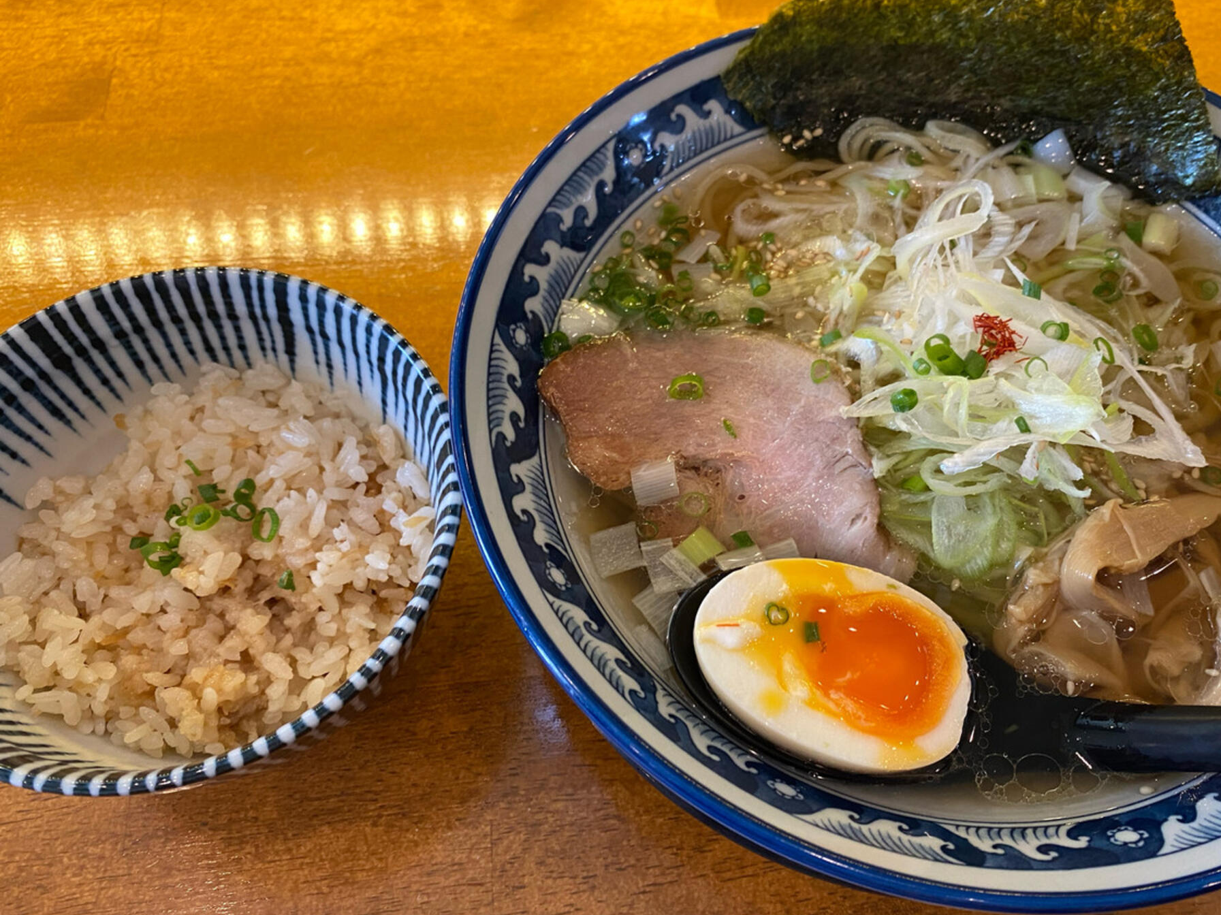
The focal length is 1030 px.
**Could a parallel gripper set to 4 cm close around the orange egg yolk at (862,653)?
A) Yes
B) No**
A

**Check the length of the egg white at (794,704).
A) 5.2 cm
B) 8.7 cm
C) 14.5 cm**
A

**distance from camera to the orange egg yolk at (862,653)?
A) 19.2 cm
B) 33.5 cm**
A

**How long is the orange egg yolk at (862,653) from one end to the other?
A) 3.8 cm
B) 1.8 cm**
A

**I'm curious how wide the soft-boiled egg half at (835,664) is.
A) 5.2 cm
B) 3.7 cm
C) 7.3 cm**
B

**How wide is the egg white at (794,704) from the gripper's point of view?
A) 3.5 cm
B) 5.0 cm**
A

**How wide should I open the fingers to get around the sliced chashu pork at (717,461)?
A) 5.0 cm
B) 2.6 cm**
A

